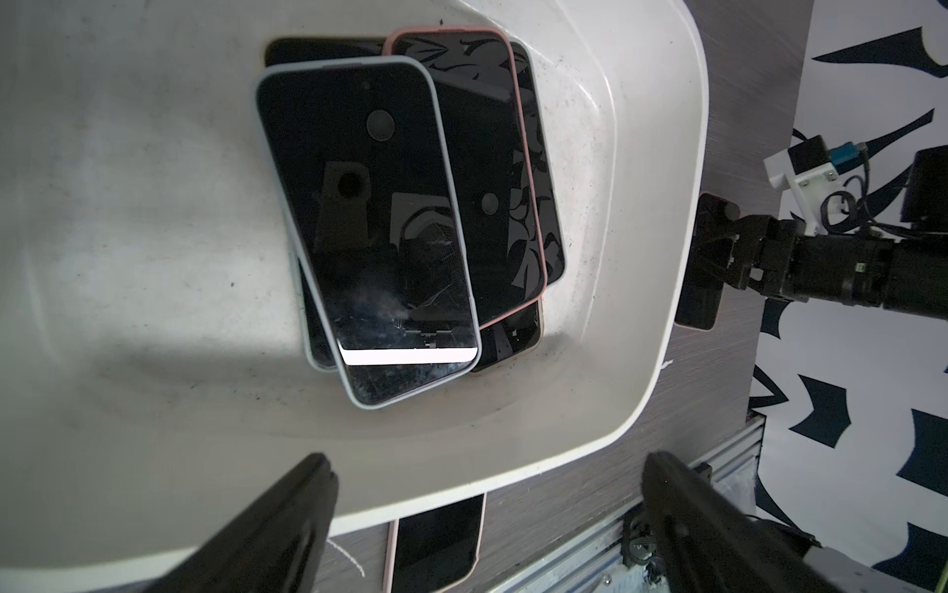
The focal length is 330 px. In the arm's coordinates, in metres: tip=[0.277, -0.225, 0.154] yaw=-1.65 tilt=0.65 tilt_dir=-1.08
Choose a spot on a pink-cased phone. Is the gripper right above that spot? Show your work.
Pink-cased phone: pixel (400, 33)
Where the gripper would land: (387, 374)
Error right in the image ≈ 0.013 m
Error up in the image ≈ 0.153 m
Image right, in the arm's axes = (cos(yaw), sin(yaw)) = (cos(-1.65), sin(-1.65)) = (-0.079, -0.997)
Image up, in the arm's axes = (-sin(yaw), cos(yaw)) = (0.997, -0.079)
Move = error right × image right + error up × image up = 0.013 × (-0.079, -0.997) + 0.153 × (0.997, -0.079) = (0.152, -0.025) m
Target = tip + move = (0.277, -0.225) + (0.152, -0.025) = (0.429, -0.250) m
Distance to move = √(0.152² + (-0.025)²) = 0.154 m
Lined up (within 0.02 m)? 0.154 ≥ 0.02, so no
